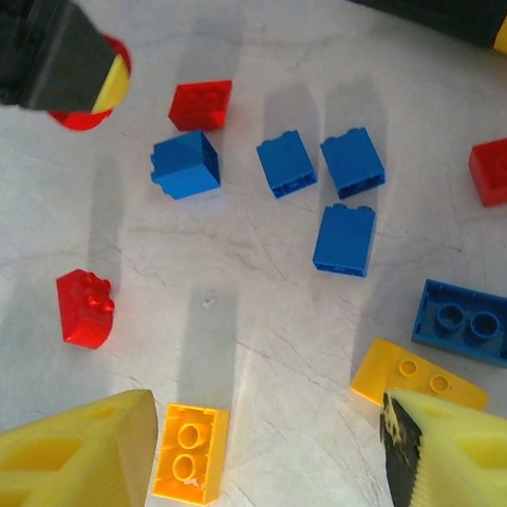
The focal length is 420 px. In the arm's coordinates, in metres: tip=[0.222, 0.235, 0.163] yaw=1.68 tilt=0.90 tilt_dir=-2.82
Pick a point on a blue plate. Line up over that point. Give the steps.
Blue plate: pixel (469, 322)
Spot straight below the gripper: (341, 427)
Error right in the picture ≈ 0.072 m
Error up in the picture ≈ 0.047 m
Picture right, in the arm's axes = (cos(yaw), sin(yaw)) = (cos(1.68), sin(1.68)) = (-0.109, 0.994)
Picture up, in the arm's axes = (-sin(yaw), cos(yaw)) = (-0.994, -0.109)
Move = error right × picture right + error up × picture up = 0.072 × (-0.109, 0.994) + 0.047 × (-0.994, -0.109) = (-0.055, 0.066) m
Target = tip + move = (0.222, 0.235) + (-0.055, 0.066) = (0.167, 0.301) m
Distance to move = √((-0.055)² + 0.066²) = 0.086 m
Already lined up (within 0.02 m)? 0.086 ≥ 0.02, so no
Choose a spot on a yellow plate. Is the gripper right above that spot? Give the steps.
Yellow plate: pixel (416, 374)
Spot straight below the gripper: (341, 427)
Error right in the picture ≈ 0.042 m
Error up in the picture ≈ 0.024 m
Picture right, in the arm's axes = (cos(yaw), sin(yaw)) = (cos(1.68), sin(1.68)) = (-0.109, 0.994)
Picture up, in the arm's axes = (-sin(yaw), cos(yaw)) = (-0.994, -0.109)
Move = error right × picture right + error up × picture up = 0.042 × (-0.109, 0.994) + 0.024 × (-0.994, -0.109) = (-0.028, 0.039) m
Target = tip + move = (0.222, 0.235) + (-0.028, 0.039) = (0.194, 0.274) m
Distance to move = √((-0.028)² + 0.039²) = 0.048 m
Lined up (within 0.02 m)? 0.048 ≥ 0.02, so no
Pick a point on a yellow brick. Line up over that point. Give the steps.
Yellow brick: pixel (187, 451)
Spot straight below the gripper: (341, 427)
Error right in the picture ≈ -0.084 m
Error up in the picture ≈ -0.012 m
Picture right, in the arm's axes = (cos(yaw), sin(yaw)) = (cos(1.68), sin(1.68)) = (-0.109, 0.994)
Picture up, in the arm's axes = (-sin(yaw), cos(yaw)) = (-0.994, -0.109)
Move = error right × picture right + error up × picture up = -0.084 × (-0.109, 0.994) + (-0.012) × (-0.994, -0.109) = (0.021, -0.082) m
Target = tip + move = (0.222, 0.235) + (0.021, -0.082) = (0.243, 0.153) m
Distance to move = √(0.021² + (-0.082)²) = 0.085 m
Already lined up (within 0.02 m)? 0.085 ≥ 0.02, so no
